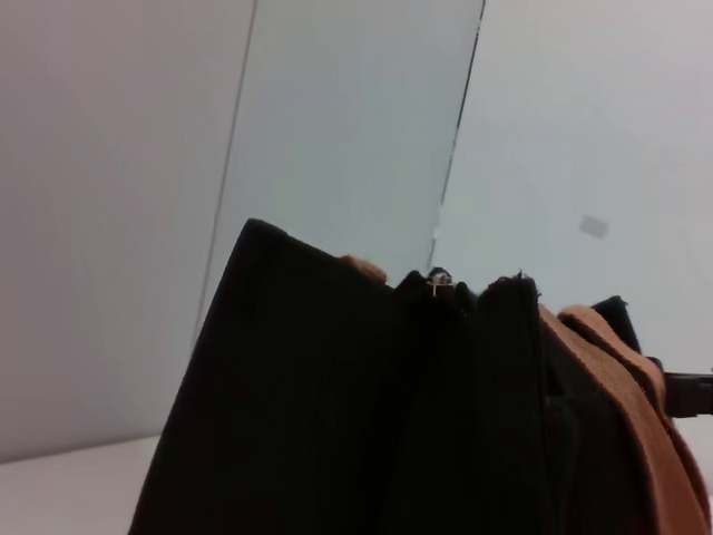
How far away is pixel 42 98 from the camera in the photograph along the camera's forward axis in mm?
471

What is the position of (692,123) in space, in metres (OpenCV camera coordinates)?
(0.395, -0.170, 0.790)

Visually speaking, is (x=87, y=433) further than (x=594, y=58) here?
No

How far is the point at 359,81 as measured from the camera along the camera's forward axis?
0.746m

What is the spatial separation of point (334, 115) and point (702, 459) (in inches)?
21.77

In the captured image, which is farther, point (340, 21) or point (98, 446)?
point (340, 21)

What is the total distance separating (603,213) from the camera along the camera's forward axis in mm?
829

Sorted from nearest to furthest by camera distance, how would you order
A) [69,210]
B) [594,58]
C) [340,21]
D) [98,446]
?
1. [69,210]
2. [98,446]
3. [340,21]
4. [594,58]

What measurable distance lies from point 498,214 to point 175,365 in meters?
0.474

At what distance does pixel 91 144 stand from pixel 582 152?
587 mm

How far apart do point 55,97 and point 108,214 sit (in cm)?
9.5

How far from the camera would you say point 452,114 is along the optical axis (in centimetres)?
91.8

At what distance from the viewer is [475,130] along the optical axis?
2.999ft

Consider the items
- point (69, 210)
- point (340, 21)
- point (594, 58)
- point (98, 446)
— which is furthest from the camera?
point (594, 58)

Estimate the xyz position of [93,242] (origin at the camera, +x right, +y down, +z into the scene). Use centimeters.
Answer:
(-19.7, -2.2, 52.6)

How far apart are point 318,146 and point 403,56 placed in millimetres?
182

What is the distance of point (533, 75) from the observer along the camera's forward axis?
88.1 centimetres

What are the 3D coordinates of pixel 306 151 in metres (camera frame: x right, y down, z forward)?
(-0.044, -0.124, 0.700)

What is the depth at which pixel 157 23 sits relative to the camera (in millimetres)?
531

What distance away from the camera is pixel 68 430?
54.6 centimetres

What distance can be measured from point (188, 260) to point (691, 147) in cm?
58.2

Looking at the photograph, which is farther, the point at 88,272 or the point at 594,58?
the point at 594,58

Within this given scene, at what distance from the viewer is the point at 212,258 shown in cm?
62.4
